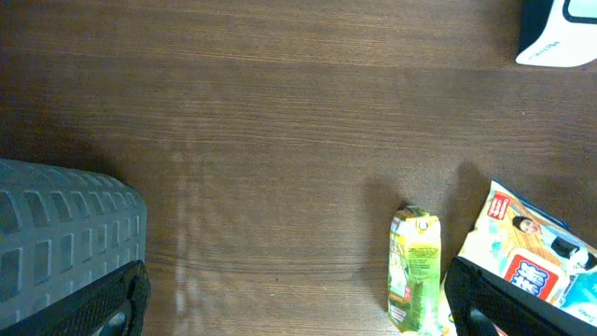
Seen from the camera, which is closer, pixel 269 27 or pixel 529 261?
pixel 529 261

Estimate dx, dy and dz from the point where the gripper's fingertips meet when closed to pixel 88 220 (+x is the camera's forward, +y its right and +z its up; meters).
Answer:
(0.155, -0.176, -0.010)

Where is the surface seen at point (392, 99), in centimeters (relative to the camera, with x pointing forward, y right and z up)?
(39.1, 11.9, 9.0)

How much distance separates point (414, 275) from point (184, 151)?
312mm

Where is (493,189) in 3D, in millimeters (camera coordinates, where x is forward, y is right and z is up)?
(363, 234, -24)

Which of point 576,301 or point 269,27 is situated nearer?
point 576,301

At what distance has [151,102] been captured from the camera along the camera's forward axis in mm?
389

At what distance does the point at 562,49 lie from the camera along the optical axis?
35.3cm

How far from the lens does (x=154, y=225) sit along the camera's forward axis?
0.385m

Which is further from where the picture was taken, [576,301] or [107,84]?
[107,84]

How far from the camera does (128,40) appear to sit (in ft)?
1.284

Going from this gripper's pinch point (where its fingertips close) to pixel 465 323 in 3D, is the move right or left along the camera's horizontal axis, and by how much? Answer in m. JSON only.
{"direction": "right", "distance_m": 0.047}

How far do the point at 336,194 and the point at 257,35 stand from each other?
230mm

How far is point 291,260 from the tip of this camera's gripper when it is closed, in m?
0.301

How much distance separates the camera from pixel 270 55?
392 millimetres

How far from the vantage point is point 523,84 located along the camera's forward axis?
1.285 ft

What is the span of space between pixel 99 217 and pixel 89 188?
28 mm

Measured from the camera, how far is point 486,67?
392 millimetres

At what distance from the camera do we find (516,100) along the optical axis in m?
0.391

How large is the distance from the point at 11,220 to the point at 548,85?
1.833 ft

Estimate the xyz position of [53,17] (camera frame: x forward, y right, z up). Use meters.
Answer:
(0.392, -0.322, 0.198)

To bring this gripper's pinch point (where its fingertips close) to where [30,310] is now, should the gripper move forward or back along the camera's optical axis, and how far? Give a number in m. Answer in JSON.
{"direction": "forward", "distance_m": 0.092}

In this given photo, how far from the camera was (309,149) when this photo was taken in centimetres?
38.8

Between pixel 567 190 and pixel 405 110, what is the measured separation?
235mm

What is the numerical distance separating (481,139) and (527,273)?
0.165 meters
